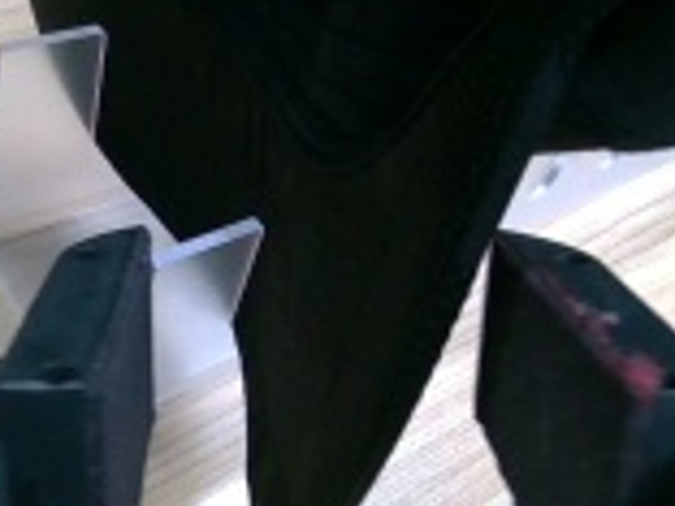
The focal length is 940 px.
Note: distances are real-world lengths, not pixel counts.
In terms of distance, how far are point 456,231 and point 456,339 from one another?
184 mm

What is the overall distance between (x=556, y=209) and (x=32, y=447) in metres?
0.27

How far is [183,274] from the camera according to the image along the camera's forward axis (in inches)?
7.27

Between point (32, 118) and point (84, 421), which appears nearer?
point (84, 421)

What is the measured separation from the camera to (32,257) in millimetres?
244

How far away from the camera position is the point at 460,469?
0.831 feet

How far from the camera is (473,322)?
291mm

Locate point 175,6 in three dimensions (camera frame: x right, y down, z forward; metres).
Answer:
(-0.032, -0.049, 0.182)

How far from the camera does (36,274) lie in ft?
0.79

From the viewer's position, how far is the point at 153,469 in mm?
220

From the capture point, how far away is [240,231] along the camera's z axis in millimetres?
185

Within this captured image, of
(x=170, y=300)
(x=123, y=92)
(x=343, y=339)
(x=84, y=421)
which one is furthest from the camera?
(x=123, y=92)

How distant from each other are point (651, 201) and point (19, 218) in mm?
233

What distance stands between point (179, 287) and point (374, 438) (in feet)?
0.26

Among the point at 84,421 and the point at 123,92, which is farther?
the point at 123,92

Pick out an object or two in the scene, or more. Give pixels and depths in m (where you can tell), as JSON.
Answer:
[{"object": "clear plastic stand", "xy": [58, 162]}, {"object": "peak", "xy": [352, 365], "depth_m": 0.130}]

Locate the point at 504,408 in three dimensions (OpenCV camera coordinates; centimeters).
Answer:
(1.8, 1.7, 10.4)

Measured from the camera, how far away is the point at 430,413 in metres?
0.26
